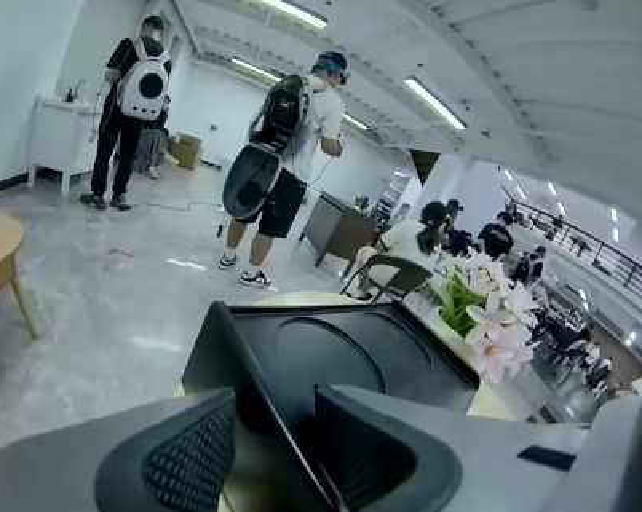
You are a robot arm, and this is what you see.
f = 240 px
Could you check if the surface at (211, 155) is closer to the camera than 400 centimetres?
no
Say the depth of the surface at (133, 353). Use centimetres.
Roughly 76.8 centimetres from the viewpoint.
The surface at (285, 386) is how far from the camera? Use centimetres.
It's 10.1 centimetres away.
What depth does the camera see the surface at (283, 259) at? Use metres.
2.490 metres or so.
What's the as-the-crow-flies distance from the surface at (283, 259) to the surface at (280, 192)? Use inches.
I'd say 44.7 inches.
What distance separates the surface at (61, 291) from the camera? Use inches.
It's 29.4 inches away.
